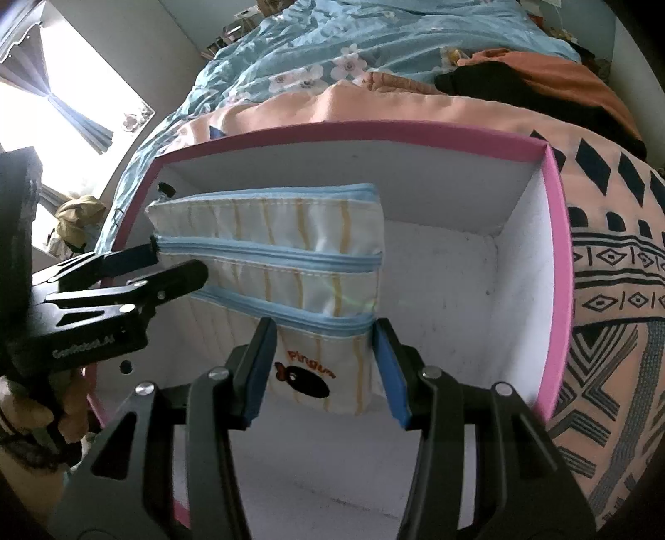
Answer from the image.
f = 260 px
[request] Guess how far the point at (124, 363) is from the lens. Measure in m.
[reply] roughly 0.18 m
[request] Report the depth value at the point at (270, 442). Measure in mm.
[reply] roughly 162 mm
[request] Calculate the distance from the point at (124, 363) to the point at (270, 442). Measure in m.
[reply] roughly 0.16 m
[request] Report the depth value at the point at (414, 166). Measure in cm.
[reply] roughly 12 cm
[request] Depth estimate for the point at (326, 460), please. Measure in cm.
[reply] roughly 15 cm
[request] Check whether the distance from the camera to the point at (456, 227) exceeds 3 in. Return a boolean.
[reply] true
